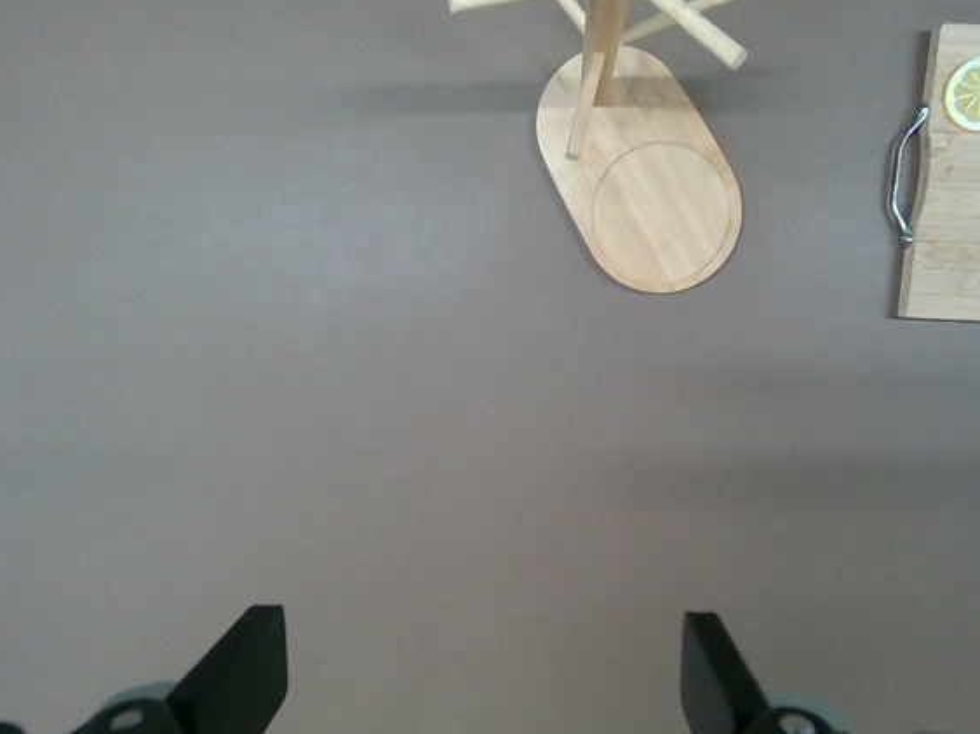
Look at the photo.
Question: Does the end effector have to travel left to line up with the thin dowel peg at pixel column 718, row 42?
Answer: no

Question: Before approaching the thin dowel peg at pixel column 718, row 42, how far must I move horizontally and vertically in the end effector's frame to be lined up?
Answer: right: 9.8 centimetres and up: 21.1 centimetres

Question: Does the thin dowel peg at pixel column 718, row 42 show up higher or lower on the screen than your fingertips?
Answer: higher

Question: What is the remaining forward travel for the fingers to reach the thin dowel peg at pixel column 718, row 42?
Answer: 16.6 centimetres

